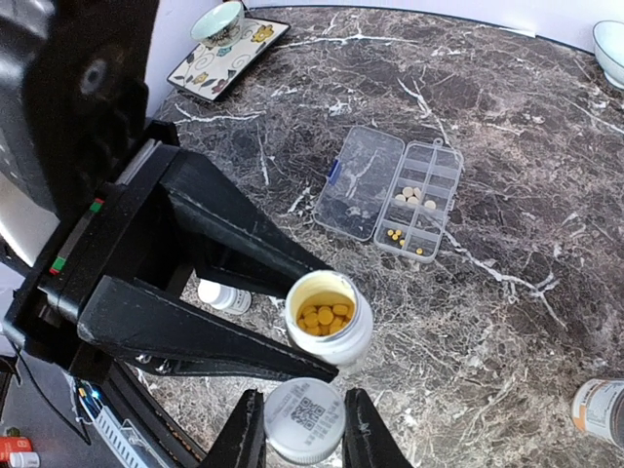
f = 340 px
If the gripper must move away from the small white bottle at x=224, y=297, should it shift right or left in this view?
right
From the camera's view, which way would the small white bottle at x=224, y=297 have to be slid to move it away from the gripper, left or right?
left
